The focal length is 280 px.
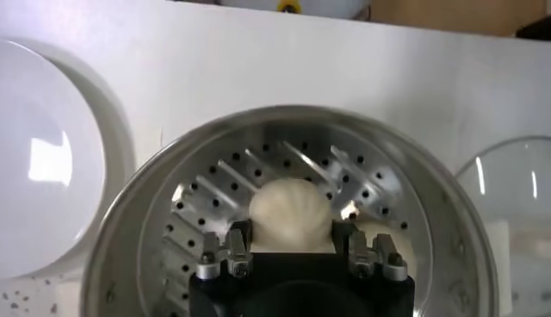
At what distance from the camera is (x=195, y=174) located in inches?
9.91

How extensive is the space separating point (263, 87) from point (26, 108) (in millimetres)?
323

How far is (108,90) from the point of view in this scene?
385mm

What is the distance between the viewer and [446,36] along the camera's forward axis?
1.310 feet

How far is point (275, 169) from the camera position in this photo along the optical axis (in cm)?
25.4

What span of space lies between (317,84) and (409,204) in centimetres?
21.8

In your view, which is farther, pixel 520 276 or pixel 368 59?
pixel 520 276

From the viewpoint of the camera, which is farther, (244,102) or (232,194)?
(244,102)

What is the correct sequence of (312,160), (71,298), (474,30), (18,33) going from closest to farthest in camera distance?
1. (312,160)
2. (18,33)
3. (71,298)
4. (474,30)

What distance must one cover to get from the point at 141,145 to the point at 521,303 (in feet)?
2.056

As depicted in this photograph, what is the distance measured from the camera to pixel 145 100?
0.389 m

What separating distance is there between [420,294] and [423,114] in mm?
252

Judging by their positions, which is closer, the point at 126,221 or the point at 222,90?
the point at 126,221

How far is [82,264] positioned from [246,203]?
316 millimetres

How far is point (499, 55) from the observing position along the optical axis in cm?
40.4

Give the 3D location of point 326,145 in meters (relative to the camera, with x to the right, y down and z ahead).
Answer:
(0.042, -0.013, 0.250)

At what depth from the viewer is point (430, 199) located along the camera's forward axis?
22.3cm

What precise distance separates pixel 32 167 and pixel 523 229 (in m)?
0.725

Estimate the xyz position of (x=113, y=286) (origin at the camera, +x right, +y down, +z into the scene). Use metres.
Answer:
(-0.126, 0.096, 0.213)

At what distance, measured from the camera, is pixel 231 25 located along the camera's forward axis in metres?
0.384

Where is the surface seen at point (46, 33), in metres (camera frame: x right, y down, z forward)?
(-0.312, -0.169, 0.374)

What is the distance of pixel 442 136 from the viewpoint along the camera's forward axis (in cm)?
41.2

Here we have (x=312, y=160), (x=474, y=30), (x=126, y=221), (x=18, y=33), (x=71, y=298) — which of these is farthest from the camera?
(x=474, y=30)
